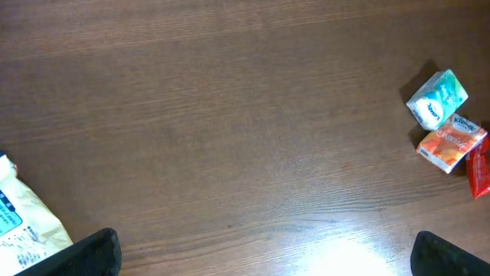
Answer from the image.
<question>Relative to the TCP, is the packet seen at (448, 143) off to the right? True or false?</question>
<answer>true</answer>
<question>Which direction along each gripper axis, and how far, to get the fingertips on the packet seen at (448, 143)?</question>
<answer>right by 25.2 cm, then down by 11.0 cm, then forward by 30.3 cm</answer>
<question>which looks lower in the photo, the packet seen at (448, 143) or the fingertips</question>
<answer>the fingertips</answer>
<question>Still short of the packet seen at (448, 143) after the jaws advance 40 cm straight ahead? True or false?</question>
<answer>false</answer>
